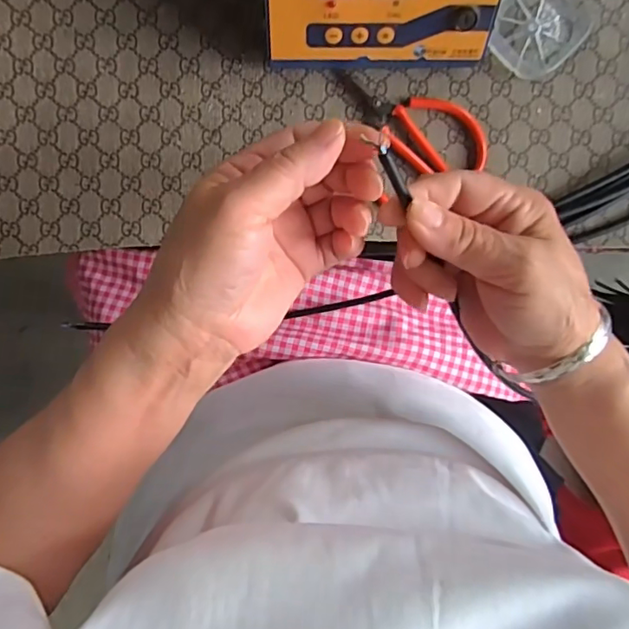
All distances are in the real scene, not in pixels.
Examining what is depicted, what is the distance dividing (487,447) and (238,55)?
299mm

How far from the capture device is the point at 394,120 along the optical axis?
36.6 cm

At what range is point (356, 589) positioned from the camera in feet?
0.626

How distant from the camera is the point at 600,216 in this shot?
376mm

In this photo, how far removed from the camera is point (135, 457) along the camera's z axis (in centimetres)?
25.4

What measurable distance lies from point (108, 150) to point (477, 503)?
0.308m

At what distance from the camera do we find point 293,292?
0.860 feet

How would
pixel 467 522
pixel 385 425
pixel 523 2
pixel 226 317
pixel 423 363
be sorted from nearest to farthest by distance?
pixel 226 317, pixel 467 522, pixel 385 425, pixel 523 2, pixel 423 363

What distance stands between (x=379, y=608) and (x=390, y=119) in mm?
290

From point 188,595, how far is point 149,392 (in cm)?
8.1

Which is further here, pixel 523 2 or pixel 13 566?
pixel 523 2

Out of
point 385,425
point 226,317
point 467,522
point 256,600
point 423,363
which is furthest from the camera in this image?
point 423,363

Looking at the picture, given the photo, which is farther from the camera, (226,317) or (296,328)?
(296,328)

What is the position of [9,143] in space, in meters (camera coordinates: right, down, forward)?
(-0.204, -0.115, 0.358)

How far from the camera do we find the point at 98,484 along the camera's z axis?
0.815 feet

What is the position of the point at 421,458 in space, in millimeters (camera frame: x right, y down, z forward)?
(53, 72, 286)

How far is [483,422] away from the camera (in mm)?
383

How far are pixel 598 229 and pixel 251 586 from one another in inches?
12.61

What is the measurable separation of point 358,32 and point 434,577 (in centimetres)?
28.5

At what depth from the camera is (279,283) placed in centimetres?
25.2

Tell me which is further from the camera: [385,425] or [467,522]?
[385,425]

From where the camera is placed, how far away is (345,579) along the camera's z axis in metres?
0.194

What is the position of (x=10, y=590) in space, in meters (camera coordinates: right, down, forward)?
(-0.123, 0.110, 0.228)
